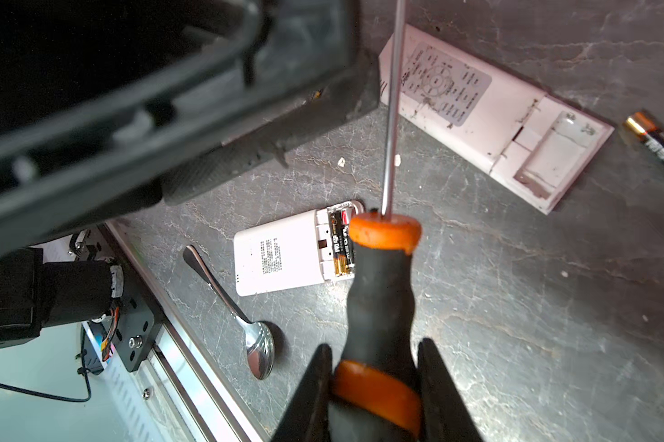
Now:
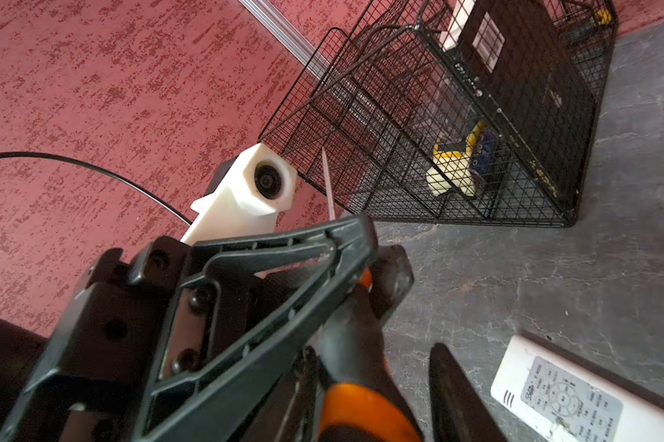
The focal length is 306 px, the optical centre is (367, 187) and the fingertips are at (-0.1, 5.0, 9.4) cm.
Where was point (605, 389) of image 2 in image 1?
[480, 68]
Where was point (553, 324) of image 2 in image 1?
[446, 14]
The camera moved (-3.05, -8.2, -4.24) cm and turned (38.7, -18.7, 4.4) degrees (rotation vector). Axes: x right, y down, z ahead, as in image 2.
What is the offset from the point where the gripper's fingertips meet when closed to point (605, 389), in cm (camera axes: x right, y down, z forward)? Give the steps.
Match in image 1: (480, 68)
Lens distortion: small, but non-square pixels can throw off triangulation
Estimated depth ≈ 21.1 cm
Right of the camera ≈ 16.5 cm
Down from the camera ≈ 13.1 cm
From the fingertips = (right, down, depth) - fingertips = (16.5, 13.1, 21.1) - (-0.1, 5.0, 9.4) = (16.6, 8.1, 11.7) cm
Between the fingers? no
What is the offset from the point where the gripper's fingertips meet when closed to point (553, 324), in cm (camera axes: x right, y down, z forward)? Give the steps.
Match in image 1: (446, 14)
Lens distortion: small, but non-square pixels can throw off triangulation
Estimated depth ≈ 27.1 cm
Right of the camera ≈ 16.5 cm
Down from the camera ≈ 11.4 cm
From the fingertips = (right, down, depth) - fingertips = (16.5, 11.4, 27.1) - (-0.1, 5.0, 9.4) = (16.6, 6.4, 17.7) cm
Between the fingers? no
